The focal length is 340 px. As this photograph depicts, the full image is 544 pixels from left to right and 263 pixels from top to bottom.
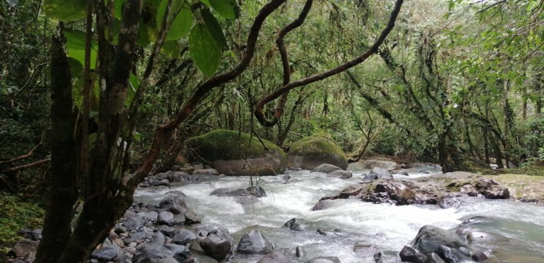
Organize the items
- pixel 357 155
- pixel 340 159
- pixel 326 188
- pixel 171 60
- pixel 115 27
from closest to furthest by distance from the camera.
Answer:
pixel 115 27 < pixel 171 60 < pixel 326 188 < pixel 340 159 < pixel 357 155

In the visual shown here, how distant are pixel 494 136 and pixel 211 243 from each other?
36.0 feet

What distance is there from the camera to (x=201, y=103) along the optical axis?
594cm

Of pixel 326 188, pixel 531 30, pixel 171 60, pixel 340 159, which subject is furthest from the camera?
pixel 340 159

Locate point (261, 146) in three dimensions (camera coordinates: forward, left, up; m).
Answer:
(9.55, 0.29, -0.43)

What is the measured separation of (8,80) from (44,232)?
11.4 ft

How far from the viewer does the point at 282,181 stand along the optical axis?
860 centimetres

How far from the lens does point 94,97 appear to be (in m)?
0.96

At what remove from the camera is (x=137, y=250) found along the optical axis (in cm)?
336

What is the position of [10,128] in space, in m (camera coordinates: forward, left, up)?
(3.28, 2.54, 0.03)

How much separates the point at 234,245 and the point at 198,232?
0.62 meters

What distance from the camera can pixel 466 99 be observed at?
6680 mm

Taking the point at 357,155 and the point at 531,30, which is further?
the point at 357,155

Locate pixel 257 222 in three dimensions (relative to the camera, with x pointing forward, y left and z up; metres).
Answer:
(5.12, 0.21, -1.38)

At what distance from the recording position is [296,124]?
13.9 m

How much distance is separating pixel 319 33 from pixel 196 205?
384 cm

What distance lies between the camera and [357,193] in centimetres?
647

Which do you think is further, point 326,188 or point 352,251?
point 326,188

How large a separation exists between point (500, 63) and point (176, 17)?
4071 millimetres

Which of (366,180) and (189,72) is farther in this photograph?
(366,180)

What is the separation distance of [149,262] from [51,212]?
262 centimetres

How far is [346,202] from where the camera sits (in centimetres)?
614

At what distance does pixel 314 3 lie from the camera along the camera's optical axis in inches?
215
